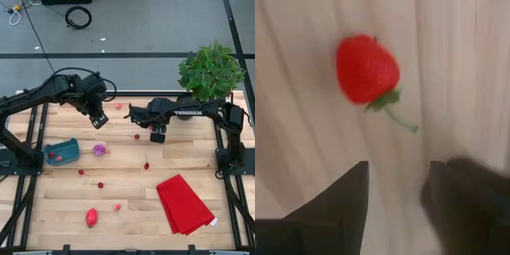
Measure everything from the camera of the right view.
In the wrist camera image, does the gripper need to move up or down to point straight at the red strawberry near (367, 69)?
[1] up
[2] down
1
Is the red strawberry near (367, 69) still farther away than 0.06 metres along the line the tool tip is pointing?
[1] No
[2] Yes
1
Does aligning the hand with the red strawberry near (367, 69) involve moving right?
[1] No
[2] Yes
1
